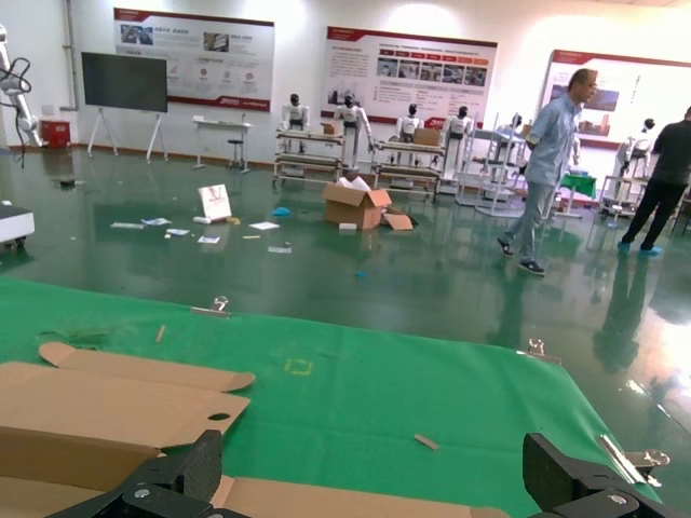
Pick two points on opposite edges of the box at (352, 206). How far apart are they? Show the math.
Actual span ≈ 57.0 cm
Edge pixels: (326, 204), (381, 210)
Span in pixels = sqrt((381 - 326)^2 + (210 - 204)^2) = 55 px
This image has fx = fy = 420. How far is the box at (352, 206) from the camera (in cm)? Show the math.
Depth = focal length * actual span / span in pixels = 420 * 57.0 / 55 = 435.3 cm
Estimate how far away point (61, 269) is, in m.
2.691
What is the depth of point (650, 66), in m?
5.156
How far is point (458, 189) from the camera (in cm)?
597.6
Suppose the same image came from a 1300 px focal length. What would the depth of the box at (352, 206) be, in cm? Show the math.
Depth = focal length * actual span / span in pixels = 1300 * 57.0 / 55 = 1347.3 cm
